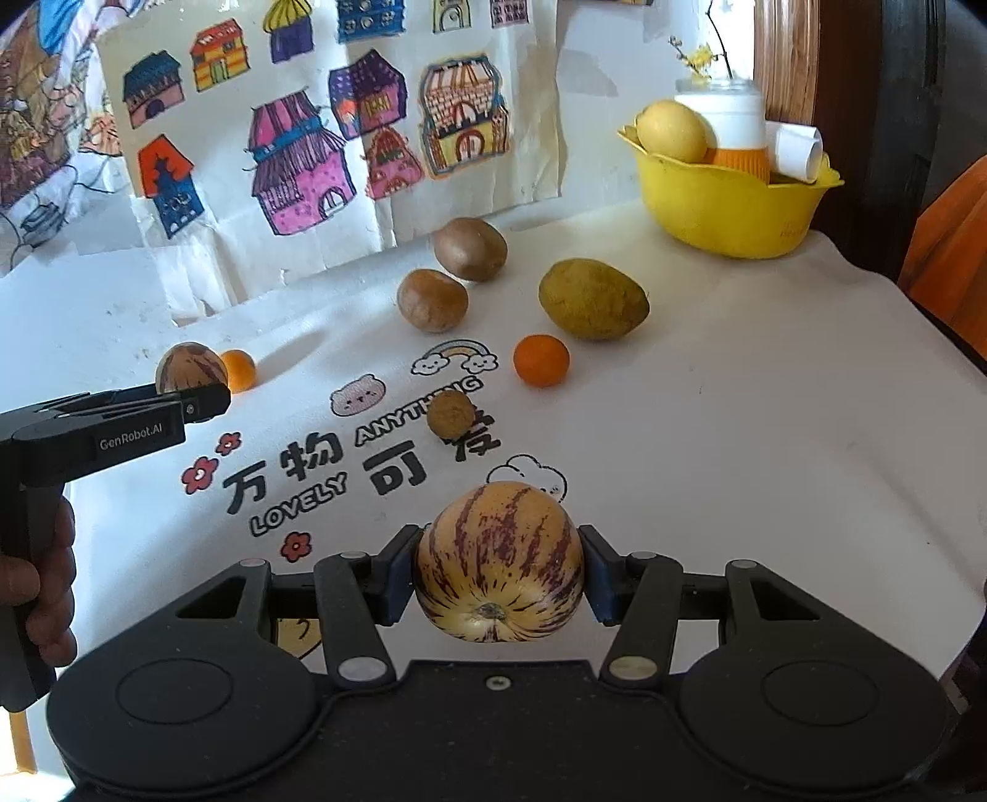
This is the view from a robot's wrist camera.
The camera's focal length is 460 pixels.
Prompt: If the paler striped melon slides left in the image, does the sideways gap between it and the white bottle @ <728, 127> get smaller?
Response: No.

Prompt: If I exchange the positions of the yellow fruit @ <671, 131> and the paler striped melon, which way does the yellow fruit @ <671, 131> travel in this photo, left or right?
Response: Left.

Prompt: A horizontal line sweeps down the photo from the top edge. Which of the green-yellow pear-shaped fruit @ <594, 300> or the white bottle @ <728, 127> does it touch first?
Response: The white bottle.

Prompt: Hit the yellow bowl @ <728, 204> from its right side, as seen in the image: would it move toward the picture's middle?
Response: Yes.

